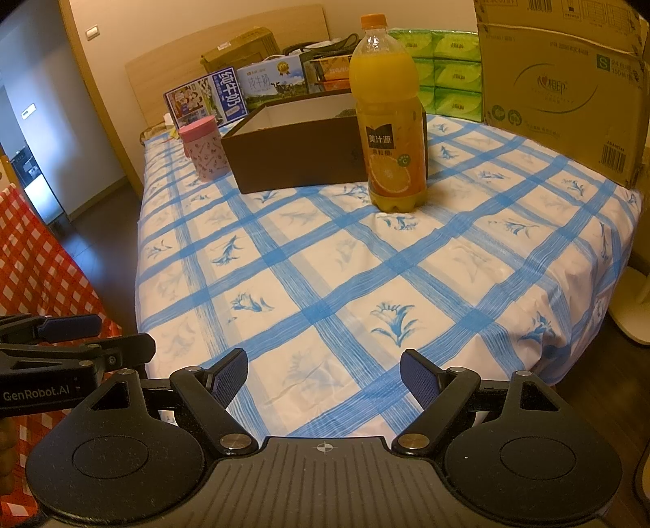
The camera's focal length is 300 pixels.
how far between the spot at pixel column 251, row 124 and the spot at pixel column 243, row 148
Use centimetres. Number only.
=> 14.3
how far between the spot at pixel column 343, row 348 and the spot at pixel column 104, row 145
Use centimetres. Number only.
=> 309.0
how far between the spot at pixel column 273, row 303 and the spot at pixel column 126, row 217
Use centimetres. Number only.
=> 225.8
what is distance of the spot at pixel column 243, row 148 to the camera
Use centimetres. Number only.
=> 47.1
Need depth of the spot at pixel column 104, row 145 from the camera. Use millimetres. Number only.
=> 2101
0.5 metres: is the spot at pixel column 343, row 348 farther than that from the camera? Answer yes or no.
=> no
